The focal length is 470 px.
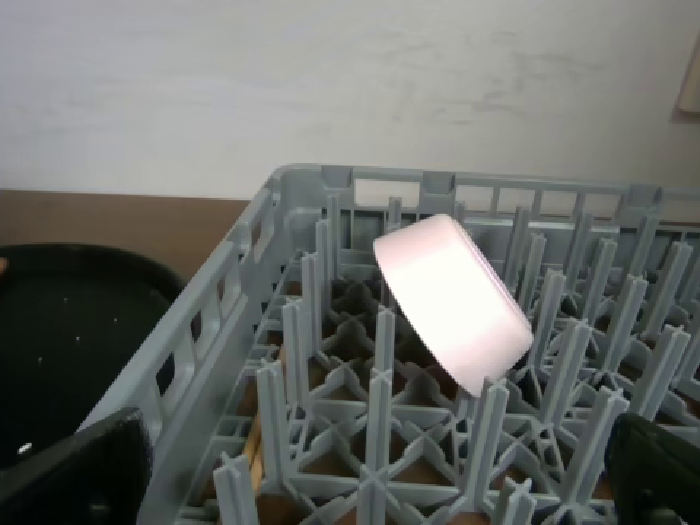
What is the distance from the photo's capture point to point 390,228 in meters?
0.438

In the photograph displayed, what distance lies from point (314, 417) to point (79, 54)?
0.527 metres

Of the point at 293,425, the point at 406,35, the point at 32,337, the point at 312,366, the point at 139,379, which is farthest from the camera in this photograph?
the point at 406,35

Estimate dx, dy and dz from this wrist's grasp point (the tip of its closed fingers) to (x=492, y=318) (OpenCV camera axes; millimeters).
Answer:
(73, -4, 157)

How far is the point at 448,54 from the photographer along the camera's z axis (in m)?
0.529

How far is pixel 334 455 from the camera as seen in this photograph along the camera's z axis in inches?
10.67

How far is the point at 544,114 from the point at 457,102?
10.6 centimetres

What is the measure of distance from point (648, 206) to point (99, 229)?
1.889 feet

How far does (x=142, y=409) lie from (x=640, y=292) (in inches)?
11.49

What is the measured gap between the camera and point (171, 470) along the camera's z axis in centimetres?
23.2

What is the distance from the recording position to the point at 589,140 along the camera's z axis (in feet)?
1.837

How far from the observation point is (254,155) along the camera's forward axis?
1.995 ft

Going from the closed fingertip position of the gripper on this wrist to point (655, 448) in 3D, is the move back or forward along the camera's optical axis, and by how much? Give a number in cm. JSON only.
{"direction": "back", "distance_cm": 1.8}

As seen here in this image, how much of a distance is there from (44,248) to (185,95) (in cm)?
23.8

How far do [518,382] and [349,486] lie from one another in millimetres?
138

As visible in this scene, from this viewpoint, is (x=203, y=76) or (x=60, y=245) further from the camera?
(x=203, y=76)

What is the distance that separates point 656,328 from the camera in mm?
356

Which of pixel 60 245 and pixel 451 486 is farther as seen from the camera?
pixel 60 245

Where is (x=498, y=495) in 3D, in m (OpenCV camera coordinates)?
(0.077, 0.121, 0.241)

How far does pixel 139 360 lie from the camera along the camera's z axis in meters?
0.220

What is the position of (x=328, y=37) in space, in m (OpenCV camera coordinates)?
(-0.023, -0.254, 0.533)

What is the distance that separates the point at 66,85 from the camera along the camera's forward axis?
582 millimetres

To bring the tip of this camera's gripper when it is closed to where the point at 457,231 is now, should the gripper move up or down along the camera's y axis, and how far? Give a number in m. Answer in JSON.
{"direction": "up", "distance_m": 0.053}

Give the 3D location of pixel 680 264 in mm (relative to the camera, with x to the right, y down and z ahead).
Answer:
(243, 2, 335)

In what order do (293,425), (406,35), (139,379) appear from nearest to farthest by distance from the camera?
1. (139,379)
2. (293,425)
3. (406,35)

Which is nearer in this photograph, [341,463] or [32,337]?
[341,463]

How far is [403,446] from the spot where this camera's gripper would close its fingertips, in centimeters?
19.5
